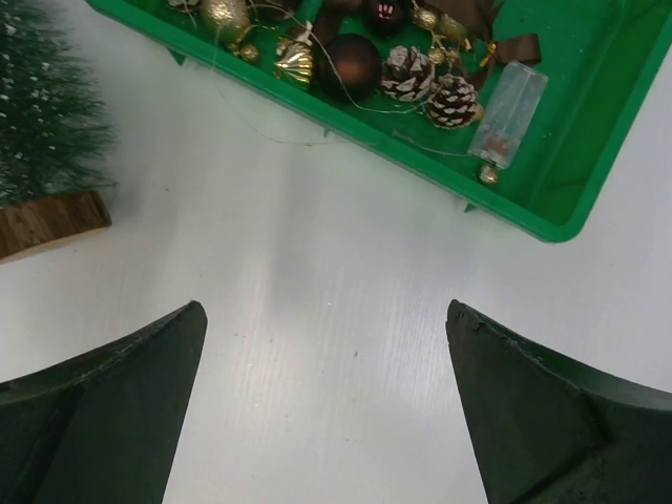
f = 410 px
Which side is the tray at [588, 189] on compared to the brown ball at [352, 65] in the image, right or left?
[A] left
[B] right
B

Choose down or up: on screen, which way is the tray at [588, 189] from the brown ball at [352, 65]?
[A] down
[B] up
A

